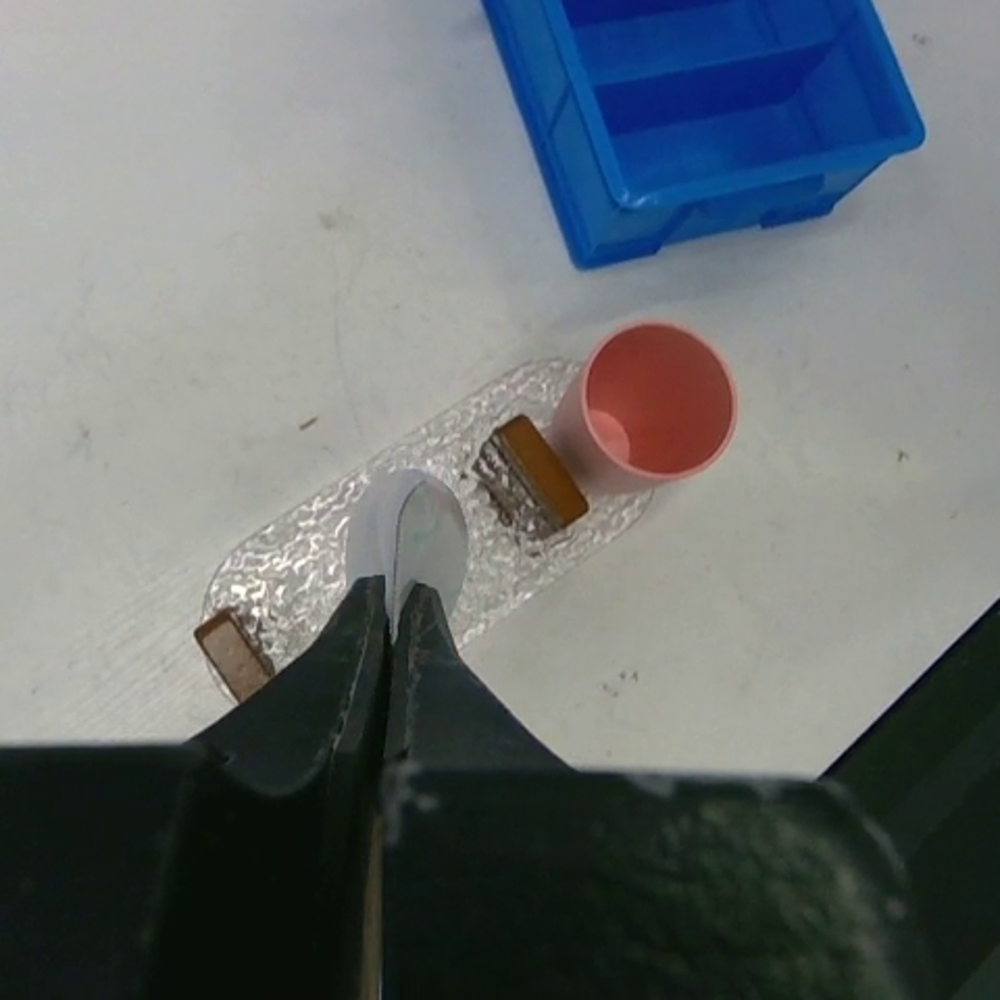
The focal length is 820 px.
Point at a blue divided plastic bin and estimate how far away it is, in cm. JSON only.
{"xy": [686, 119], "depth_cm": 53.8}
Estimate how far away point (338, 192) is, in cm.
50.3
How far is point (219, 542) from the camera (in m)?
0.456
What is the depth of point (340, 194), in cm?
50.3
